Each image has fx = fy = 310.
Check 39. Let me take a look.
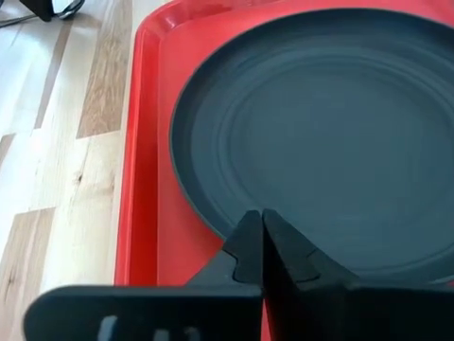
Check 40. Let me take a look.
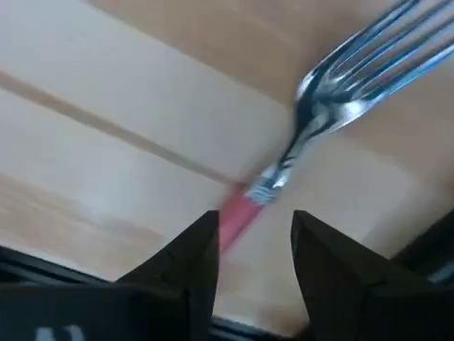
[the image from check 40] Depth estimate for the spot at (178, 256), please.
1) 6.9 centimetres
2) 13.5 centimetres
1
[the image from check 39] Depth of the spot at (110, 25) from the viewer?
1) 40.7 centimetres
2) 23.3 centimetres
1
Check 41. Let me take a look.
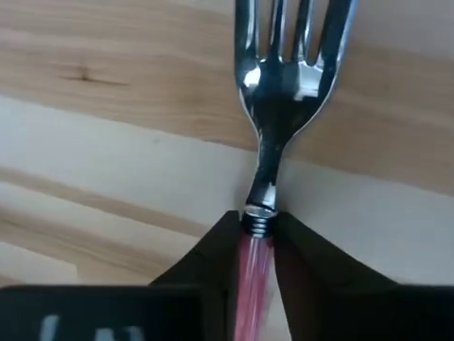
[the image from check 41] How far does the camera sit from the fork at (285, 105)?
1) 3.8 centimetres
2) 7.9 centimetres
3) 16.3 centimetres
2
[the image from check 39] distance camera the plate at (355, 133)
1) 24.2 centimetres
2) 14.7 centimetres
1
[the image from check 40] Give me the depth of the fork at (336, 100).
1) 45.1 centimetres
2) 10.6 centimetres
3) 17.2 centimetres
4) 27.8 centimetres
2
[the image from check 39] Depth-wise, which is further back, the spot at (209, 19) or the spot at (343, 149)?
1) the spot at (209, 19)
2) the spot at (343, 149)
1
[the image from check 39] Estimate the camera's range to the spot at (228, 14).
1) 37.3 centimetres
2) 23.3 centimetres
1
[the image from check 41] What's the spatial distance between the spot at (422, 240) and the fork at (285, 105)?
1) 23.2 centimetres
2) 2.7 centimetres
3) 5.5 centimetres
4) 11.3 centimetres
3
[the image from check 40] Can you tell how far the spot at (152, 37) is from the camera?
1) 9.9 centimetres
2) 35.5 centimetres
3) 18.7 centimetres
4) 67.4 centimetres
1
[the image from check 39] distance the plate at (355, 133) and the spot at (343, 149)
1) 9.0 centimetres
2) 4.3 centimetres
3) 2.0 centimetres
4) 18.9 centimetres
3
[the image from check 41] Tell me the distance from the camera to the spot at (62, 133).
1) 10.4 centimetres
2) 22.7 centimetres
1
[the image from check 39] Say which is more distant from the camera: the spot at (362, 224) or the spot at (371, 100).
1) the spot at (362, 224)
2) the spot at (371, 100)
2
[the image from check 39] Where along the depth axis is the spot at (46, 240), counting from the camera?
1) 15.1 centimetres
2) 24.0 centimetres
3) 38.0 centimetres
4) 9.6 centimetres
2
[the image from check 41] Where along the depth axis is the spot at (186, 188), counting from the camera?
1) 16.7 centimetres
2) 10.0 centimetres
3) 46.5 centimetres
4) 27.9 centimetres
2
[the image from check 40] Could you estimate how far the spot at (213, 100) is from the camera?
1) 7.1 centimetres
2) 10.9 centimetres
2
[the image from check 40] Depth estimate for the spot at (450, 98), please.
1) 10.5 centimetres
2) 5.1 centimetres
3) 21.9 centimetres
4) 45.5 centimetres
1
